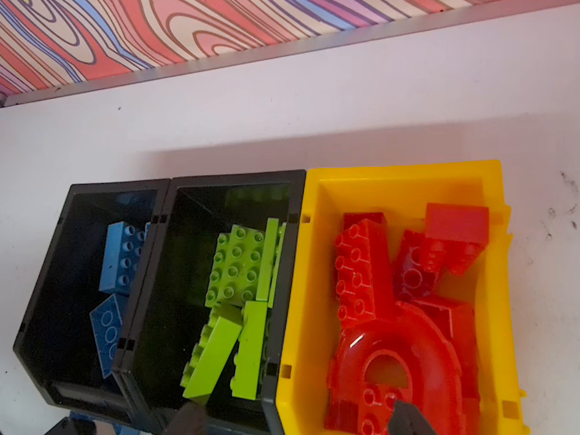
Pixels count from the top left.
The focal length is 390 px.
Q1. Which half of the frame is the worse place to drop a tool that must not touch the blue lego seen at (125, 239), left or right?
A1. Left

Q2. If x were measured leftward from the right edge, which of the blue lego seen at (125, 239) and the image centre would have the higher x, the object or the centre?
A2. The object

